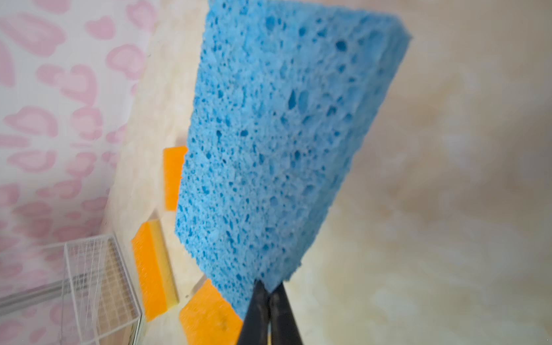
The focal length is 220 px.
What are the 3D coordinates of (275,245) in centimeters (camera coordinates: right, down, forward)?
(0.0, 2.5, 8.0)

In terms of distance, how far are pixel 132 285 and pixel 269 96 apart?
48.3cm

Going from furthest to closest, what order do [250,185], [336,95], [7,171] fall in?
[7,171]
[250,185]
[336,95]

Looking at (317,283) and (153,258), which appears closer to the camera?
(317,283)

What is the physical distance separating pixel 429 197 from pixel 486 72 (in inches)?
2.19

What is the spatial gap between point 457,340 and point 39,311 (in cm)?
105.8

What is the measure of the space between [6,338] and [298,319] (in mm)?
961

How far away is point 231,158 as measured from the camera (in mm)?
91

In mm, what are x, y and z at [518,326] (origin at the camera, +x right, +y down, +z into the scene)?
(98, 58, 95)

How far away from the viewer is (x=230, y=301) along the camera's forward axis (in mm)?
106

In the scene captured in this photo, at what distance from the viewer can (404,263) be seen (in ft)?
0.393

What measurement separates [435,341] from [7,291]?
3.321 feet

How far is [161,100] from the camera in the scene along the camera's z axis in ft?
1.009

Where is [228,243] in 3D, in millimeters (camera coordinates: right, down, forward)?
(-21, 29, 99)

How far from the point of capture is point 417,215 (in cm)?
11.5

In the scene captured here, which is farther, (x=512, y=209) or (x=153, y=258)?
(x=153, y=258)

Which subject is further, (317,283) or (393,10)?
(317,283)

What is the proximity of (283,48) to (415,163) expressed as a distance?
0.088 m

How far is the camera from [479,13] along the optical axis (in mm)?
97

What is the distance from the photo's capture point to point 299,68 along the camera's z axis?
65mm

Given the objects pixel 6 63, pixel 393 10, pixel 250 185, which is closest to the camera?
pixel 250 185

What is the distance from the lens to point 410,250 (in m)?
0.118

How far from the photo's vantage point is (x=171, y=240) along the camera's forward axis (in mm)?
294
